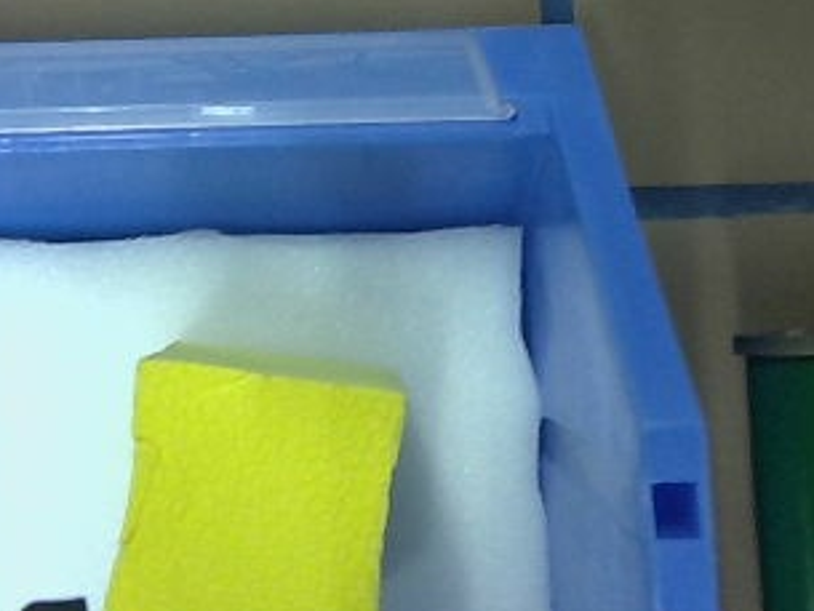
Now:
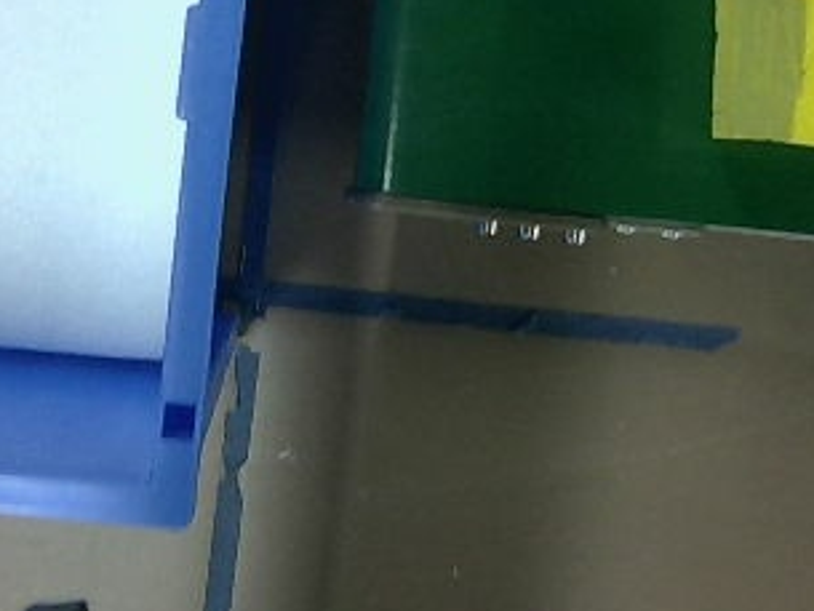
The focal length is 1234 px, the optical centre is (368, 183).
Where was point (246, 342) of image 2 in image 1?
out of view
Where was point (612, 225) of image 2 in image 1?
out of view
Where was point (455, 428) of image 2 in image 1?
out of view
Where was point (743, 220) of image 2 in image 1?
out of view
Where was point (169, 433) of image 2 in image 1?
out of view
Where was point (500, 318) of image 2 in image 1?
out of view
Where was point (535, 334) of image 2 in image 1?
out of view
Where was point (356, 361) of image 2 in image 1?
out of view
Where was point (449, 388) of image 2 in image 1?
out of view
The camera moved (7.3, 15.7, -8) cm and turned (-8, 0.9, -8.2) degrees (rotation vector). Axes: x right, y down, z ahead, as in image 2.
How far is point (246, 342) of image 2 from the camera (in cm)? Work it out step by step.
In image 1: out of view, so can't triangulate
Estimated depth ≈ 46.2 cm
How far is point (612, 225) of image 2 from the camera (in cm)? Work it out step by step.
In image 1: out of view, so can't triangulate
Estimated depth ≈ 39.3 cm
